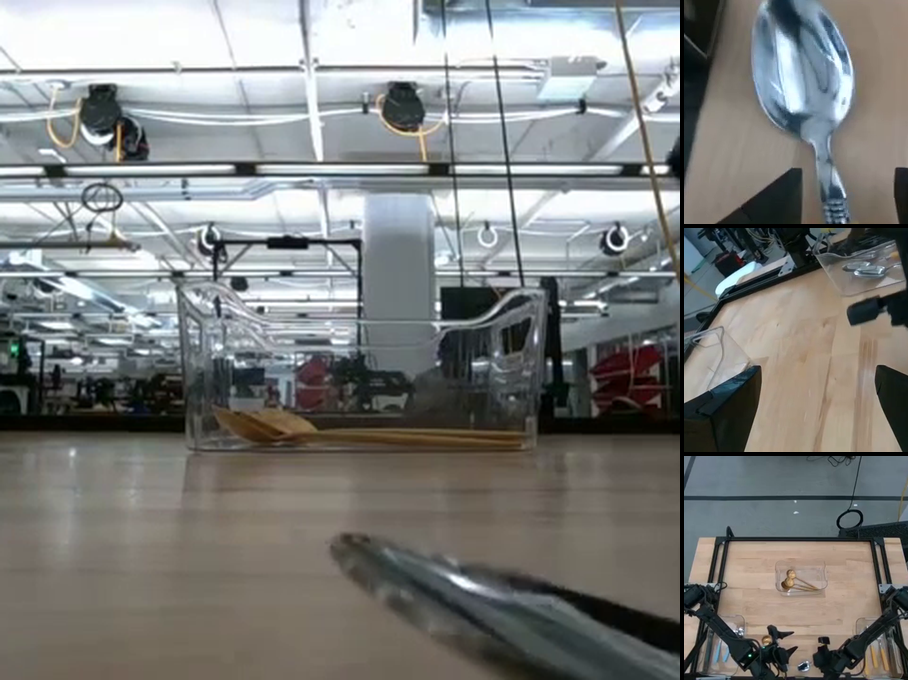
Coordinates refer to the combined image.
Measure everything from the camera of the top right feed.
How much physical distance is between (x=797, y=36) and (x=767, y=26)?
0.01 m

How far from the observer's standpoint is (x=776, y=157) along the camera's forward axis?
0.446ft

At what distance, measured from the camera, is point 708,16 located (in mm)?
139

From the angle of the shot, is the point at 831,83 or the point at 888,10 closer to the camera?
the point at 831,83

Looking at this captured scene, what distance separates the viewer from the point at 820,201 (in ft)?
0.42

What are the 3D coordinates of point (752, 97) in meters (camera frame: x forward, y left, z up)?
(0.146, 0.020, 0.007)

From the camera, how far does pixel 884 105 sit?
0.14 metres

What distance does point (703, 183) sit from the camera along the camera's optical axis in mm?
138

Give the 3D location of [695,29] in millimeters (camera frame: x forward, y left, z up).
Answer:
(130, 40, 33)

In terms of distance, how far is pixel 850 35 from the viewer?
14.8 cm

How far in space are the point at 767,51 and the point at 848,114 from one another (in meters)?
0.04

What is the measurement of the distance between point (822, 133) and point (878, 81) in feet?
0.12

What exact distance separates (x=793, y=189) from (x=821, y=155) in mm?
44

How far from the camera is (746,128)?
14.2 cm

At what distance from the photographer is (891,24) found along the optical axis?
147 mm

